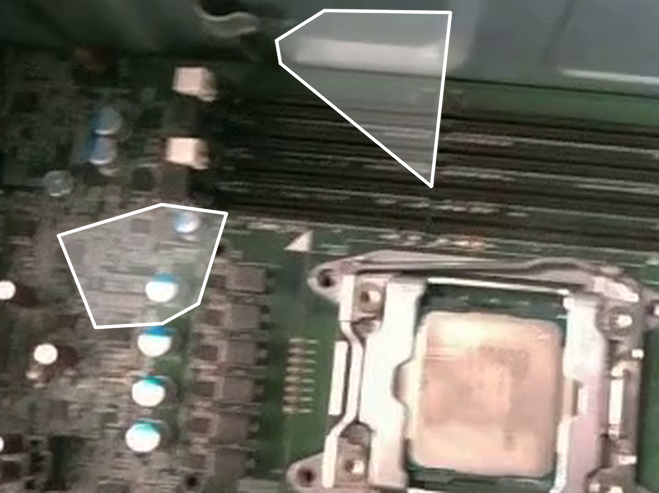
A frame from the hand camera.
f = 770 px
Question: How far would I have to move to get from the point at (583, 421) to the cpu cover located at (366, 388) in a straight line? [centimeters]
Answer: 6.0 cm

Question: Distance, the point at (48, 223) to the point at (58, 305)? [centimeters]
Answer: 2.5 cm

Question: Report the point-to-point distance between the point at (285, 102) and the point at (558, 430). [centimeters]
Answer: 12.1 cm

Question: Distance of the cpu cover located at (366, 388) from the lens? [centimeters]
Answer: 20.8 cm

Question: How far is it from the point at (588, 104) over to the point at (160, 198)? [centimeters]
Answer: 12.8 cm

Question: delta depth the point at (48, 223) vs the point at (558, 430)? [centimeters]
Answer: 3.1 cm

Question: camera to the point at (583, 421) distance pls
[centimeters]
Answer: 19.9 cm

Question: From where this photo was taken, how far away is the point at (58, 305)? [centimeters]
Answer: 22.5 cm

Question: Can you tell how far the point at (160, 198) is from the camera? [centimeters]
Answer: 22.8 cm

